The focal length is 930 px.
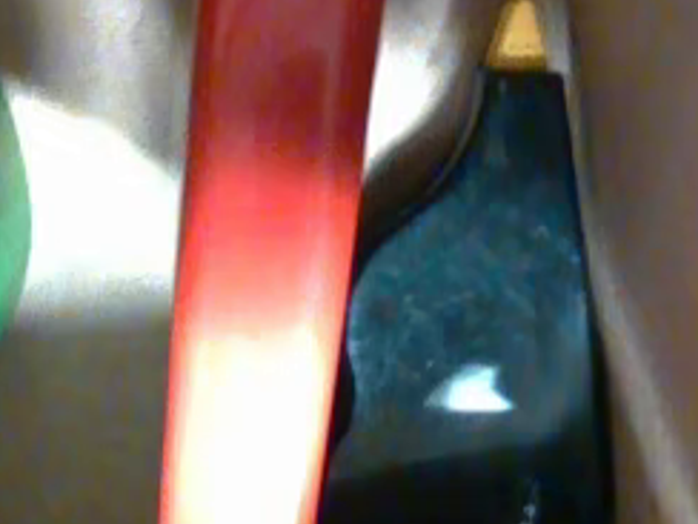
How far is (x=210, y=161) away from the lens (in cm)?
10.8

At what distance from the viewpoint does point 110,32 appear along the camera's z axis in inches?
5.39

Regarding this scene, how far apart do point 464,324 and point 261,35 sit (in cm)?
5.5

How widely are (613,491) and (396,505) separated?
34 millimetres

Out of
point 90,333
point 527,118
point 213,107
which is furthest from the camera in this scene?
point 90,333

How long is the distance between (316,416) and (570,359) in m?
0.044

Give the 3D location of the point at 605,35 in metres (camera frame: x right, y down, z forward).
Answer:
(0.033, -0.029, 0.121)

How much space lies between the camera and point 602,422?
0.462 ft

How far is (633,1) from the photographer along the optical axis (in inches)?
4.34

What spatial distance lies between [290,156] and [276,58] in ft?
0.036

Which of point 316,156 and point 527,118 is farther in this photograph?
point 527,118

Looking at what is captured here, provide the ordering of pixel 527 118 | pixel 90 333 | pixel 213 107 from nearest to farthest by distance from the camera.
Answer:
pixel 213 107 < pixel 527 118 < pixel 90 333

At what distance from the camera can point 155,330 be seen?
0.151 metres

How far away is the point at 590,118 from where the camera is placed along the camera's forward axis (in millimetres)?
133

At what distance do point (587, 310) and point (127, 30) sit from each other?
0.079 m

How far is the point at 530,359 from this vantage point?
0.454 ft

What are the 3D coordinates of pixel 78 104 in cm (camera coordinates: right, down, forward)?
(-4.0, -2.3, 14.0)

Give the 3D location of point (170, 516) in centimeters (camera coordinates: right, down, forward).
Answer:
(-2.3, 3.3, 11.8)

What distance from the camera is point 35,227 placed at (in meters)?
0.145

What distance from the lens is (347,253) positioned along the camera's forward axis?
0.370 ft

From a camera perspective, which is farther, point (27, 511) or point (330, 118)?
point (27, 511)

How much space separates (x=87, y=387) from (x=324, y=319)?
0.059 m

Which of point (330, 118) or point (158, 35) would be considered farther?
point (158, 35)
